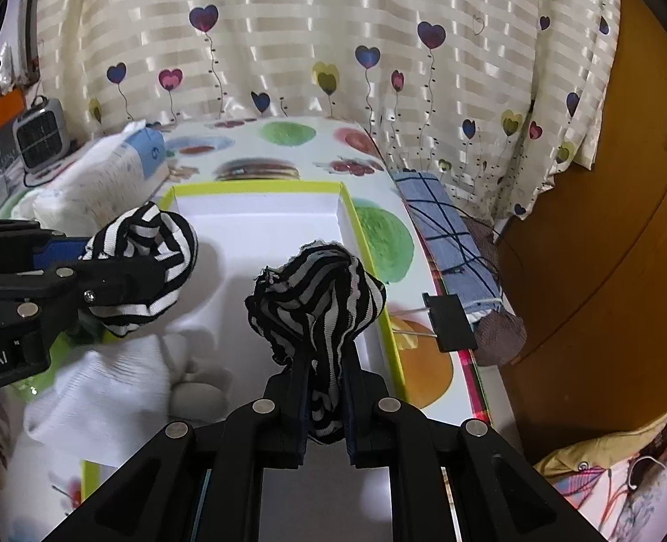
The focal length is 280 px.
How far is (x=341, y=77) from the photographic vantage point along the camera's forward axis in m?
0.464

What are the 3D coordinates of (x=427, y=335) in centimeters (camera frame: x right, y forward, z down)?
(6.4, 18.2, 4.3)

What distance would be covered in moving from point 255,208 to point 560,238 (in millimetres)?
804

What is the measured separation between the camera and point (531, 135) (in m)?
0.537

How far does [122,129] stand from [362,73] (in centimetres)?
50.0

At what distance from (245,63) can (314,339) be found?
0.548 m

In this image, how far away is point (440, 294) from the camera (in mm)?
209

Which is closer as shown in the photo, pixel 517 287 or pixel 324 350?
pixel 324 350

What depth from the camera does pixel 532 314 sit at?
726 millimetres

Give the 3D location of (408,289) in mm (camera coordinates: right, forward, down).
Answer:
(57, 209, 13)

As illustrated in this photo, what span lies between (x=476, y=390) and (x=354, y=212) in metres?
0.152

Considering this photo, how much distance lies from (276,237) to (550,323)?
0.834 m

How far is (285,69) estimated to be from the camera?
1.455 feet

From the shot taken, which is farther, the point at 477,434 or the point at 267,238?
the point at 267,238

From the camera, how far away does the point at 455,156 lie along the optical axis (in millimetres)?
624

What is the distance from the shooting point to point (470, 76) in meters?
0.464

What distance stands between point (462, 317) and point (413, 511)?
175 millimetres

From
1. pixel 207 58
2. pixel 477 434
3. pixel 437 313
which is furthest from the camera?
pixel 207 58

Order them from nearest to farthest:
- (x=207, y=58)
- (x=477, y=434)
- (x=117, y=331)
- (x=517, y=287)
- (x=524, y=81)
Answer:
(x=477, y=434) < (x=117, y=331) < (x=207, y=58) < (x=524, y=81) < (x=517, y=287)

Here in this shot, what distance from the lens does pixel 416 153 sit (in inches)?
24.65

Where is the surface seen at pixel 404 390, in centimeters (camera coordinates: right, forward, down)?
(3.3, 12.0, 5.5)

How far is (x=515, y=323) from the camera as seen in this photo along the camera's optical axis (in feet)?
1.784

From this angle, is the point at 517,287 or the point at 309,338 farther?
the point at 517,287
